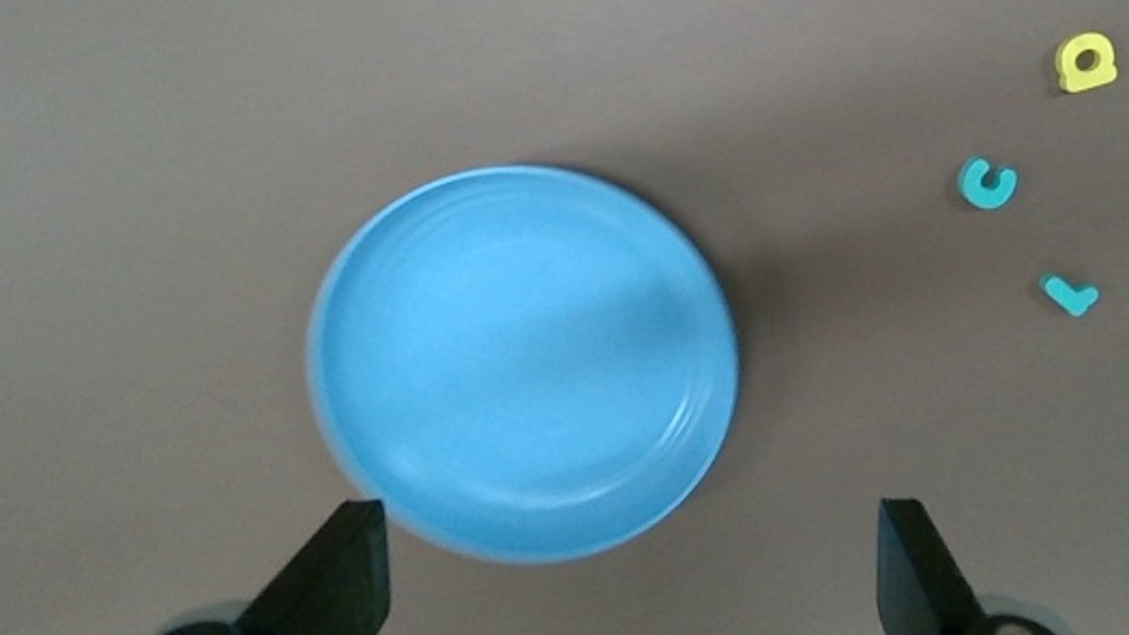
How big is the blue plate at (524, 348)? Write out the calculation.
True span ≈ 19.8 cm
Opposite edges: (310, 363), (737, 363)
Span in pixels = 737 - 310 = 427 px
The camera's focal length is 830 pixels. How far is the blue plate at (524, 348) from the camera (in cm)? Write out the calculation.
Distance from the camera = focal length × true span / span in pixels = 830 × 19.8 / 427 = 38.5 cm
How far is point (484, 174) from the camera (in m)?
0.368
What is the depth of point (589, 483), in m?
0.419
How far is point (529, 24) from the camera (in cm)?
38.2
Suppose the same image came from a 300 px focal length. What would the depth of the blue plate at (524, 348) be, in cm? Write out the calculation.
Distance from the camera = focal length × true span / span in pixels = 300 × 19.8 / 427 = 13.9 cm
